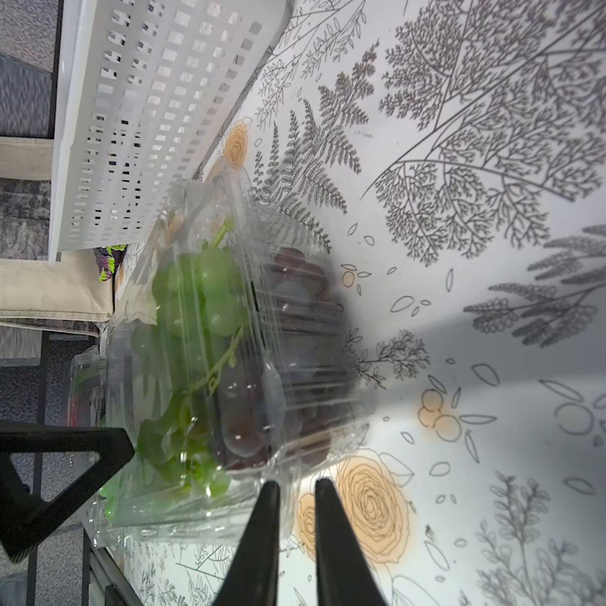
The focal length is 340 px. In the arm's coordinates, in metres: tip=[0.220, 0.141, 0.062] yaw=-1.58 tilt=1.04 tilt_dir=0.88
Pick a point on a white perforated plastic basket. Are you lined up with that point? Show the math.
White perforated plastic basket: pixel (158, 64)
Where the gripper would land, going straight down: (411, 461)
Error right in the image ~ -0.114 m
Error up in the image ~ 0.191 m
Image right, in the arm's axes = (cos(yaw), sin(yaw)) = (cos(-1.58), sin(-1.58)) = (-0.009, -1.000)
Image up, in the arm's axes = (-sin(yaw), cos(yaw)) = (1.000, -0.009)
Move = error right * image right + error up * image up = -0.114 * (-0.009, -1.000) + 0.191 * (1.000, -0.009) = (0.192, 0.112) m
Goal = tip + move = (0.220, 0.141) + (0.192, 0.112) = (0.412, 0.253) m
Length of the move = sqrt(0.192**2 + 0.112**2) = 0.222 m
Lined up (within 0.02 m)? 0.222 >= 0.02, so no
